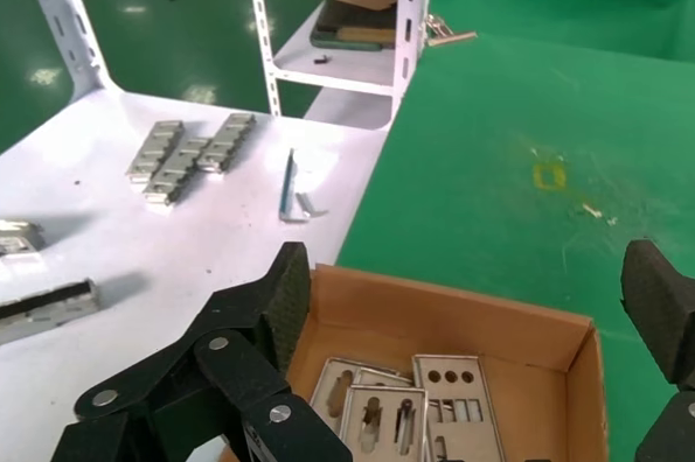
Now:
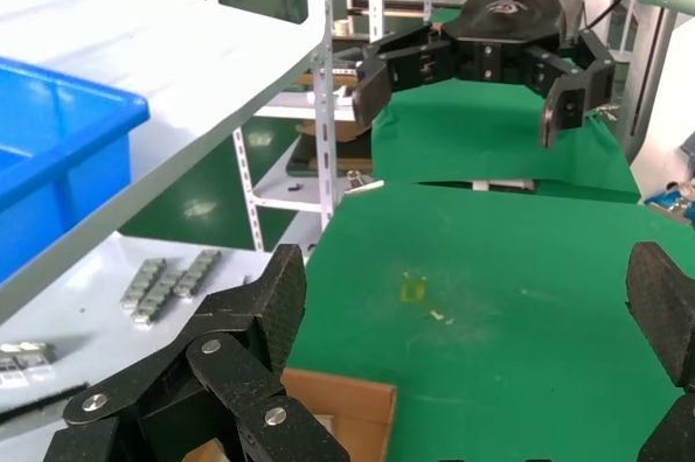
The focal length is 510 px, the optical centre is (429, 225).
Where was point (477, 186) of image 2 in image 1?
hidden
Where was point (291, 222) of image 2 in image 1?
[312, 103]
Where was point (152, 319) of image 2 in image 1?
[171, 198]
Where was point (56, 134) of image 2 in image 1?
out of view
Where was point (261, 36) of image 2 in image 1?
out of view
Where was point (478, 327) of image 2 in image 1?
[655, 231]
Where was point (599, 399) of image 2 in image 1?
out of view
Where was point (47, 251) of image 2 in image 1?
out of view
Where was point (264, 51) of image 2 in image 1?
out of view
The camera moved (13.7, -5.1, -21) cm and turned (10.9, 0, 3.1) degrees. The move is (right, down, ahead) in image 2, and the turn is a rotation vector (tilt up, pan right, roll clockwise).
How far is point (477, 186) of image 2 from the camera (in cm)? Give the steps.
Match in image 1: hidden, so can't triangulate
Depth ≈ 145.3 cm
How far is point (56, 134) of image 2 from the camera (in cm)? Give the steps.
Match in image 1: out of view, so can't triangulate
Depth ≈ 36.8 cm
